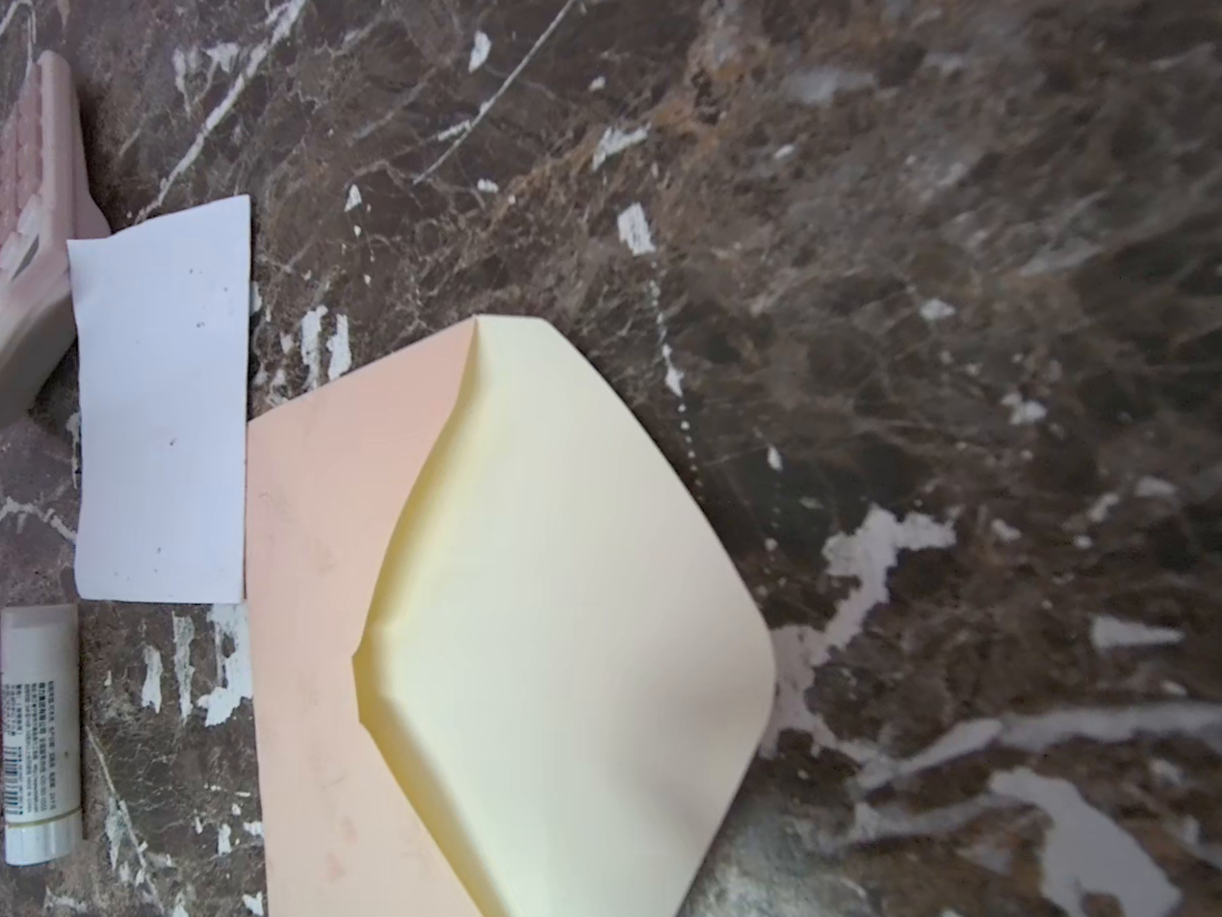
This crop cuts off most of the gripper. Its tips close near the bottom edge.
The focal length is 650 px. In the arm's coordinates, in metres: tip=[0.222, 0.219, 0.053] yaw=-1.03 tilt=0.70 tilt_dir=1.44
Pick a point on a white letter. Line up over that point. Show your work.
White letter: pixel (157, 400)
Where the gripper would land: (680, 795)
Error right in the picture ~ -0.196 m
Error up in the picture ~ 0.090 m
Picture right, in the arm's axes = (cos(yaw), sin(yaw)) = (cos(-1.03), sin(-1.03)) = (0.515, -0.857)
Picture up, in the arm's axes = (-sin(yaw), cos(yaw)) = (0.857, 0.515)
Move = error right * picture right + error up * picture up = -0.196 * (0.515, -0.857) + 0.090 * (0.857, 0.515) = (-0.024, 0.214) m
New position = tip + move = (0.222, 0.219) + (-0.024, 0.214) = (0.198, 0.433) m
Length of the move = sqrt((-0.024)**2 + 0.214**2) = 0.215 m
Lined up before the move (within 0.02 m)? 0.215 >= 0.02, so no
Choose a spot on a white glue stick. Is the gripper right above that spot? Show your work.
White glue stick: pixel (41, 731)
Where the gripper would land: (680, 795)
Error right in the picture ~ -0.268 m
Error up in the picture ~ -0.030 m, after correcting for the viewing angle (in raw pixels, the point is above the landing spot)
Picture right, in the arm's axes = (cos(yaw), sin(yaw)) = (cos(-1.03), sin(-1.03)) = (0.515, -0.857)
Picture up, in the arm's axes = (-sin(yaw), cos(yaw)) = (0.857, 0.515)
Move = error right * picture right + error up * picture up = -0.268 * (0.515, -0.857) + (-0.030) * (0.857, 0.515) = (-0.164, 0.214) m
New position = tip + move = (0.222, 0.219) + (-0.164, 0.214) = (0.058, 0.433) m
Length of the move = sqrt((-0.164)**2 + 0.214**2) = 0.270 m
Lined up (within 0.02 m)? 0.270 >= 0.02, so no
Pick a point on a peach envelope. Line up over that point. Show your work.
Peach envelope: pixel (320, 722)
Where the gripper would land: (680, 795)
Error right in the picture ~ -0.113 m
Error up in the picture ~ -0.005 m, after correcting for the viewing angle (in raw pixels, the point is above the landing spot)
Picture right, in the arm's axes = (cos(yaw), sin(yaw)) = (cos(-1.03), sin(-1.03)) = (0.515, -0.857)
Picture up, in the arm's axes = (-sin(yaw), cos(yaw)) = (0.857, 0.515)
Move = error right * picture right + error up * picture up = -0.113 * (0.515, -0.857) + (-0.005) * (0.857, 0.515) = (-0.062, 0.094) m
New position = tip + move = (0.222, 0.219) + (-0.062, 0.094) = (0.160, 0.313) m
Length of the move = sqrt((-0.062)**2 + 0.094**2) = 0.113 m
Lined up before the move (within 0.02 m)? 0.113 >= 0.02, so no
